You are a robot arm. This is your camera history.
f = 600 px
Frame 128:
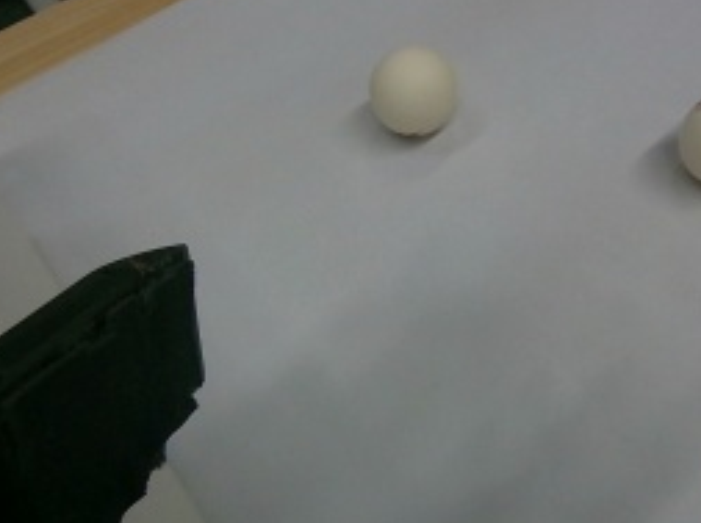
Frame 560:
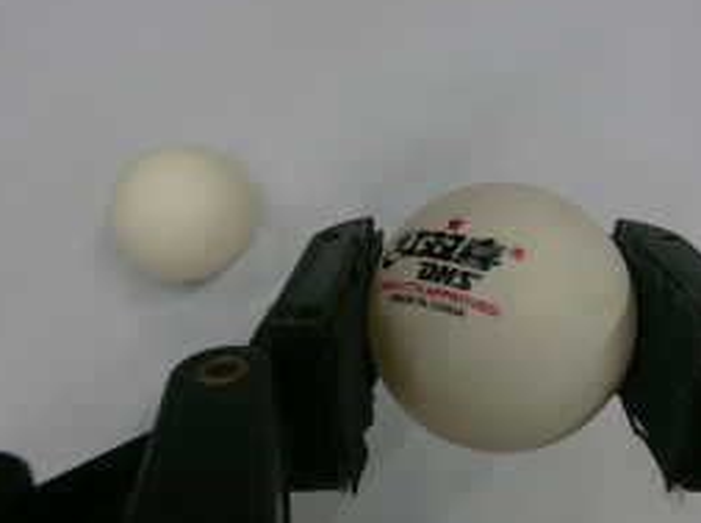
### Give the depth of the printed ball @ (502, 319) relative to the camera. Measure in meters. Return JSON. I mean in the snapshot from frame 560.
{"result_m": 0.070}

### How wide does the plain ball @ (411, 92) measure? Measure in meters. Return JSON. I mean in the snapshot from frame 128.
{"result_m": 0.040}

